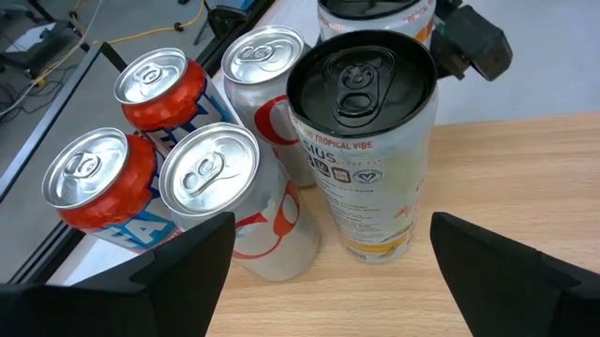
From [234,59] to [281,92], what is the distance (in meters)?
0.04

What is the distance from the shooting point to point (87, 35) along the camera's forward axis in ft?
8.46

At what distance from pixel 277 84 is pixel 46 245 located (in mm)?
351

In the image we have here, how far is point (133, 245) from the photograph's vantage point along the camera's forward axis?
19.3 centimetres

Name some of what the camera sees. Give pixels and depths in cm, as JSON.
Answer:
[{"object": "black-topped can", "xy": [366, 151], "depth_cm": 10.3}]

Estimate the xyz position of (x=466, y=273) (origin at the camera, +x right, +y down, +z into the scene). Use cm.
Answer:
(4.7, 2.9, 8.6)

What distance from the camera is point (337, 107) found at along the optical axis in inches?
4.19

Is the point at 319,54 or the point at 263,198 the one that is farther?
the point at 263,198

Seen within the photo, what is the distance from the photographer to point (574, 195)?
0.701 ft

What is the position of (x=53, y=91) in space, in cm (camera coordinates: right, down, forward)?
(-184.1, -59.7, 222.1)

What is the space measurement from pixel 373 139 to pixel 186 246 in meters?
0.06

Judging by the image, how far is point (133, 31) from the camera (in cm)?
241.6

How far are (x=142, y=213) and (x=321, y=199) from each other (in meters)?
0.14

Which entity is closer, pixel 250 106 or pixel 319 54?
pixel 319 54

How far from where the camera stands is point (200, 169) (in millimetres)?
152

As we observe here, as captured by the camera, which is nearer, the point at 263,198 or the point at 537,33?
the point at 263,198

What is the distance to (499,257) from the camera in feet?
0.24

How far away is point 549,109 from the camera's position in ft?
0.99
